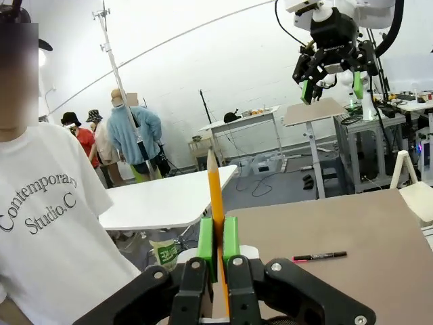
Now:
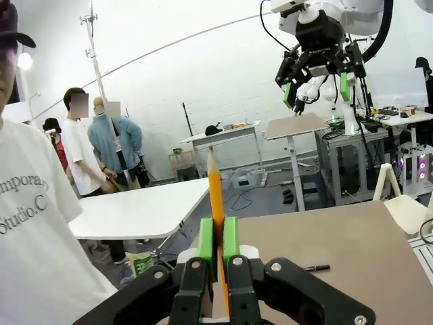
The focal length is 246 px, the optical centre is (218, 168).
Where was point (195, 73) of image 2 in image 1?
[212, 61]
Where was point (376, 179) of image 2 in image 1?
[394, 165]
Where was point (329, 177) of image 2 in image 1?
[349, 162]
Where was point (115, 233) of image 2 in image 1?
[138, 223]
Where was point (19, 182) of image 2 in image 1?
[47, 182]
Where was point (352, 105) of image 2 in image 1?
[369, 90]
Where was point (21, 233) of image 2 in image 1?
[51, 232]
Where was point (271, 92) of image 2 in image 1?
[288, 77]
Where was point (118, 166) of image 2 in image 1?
[139, 157]
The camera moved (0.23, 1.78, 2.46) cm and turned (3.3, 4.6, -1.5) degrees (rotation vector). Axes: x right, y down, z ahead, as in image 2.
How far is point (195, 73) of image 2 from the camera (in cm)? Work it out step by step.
In image 1: (212, 61)
Lens distortion: too large to triangulate
Estimated depth: about 395.7 cm
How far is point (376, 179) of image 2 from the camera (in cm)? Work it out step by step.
In image 1: (394, 165)
Lens distortion: too large to triangulate
Estimated depth: about 210.7 cm
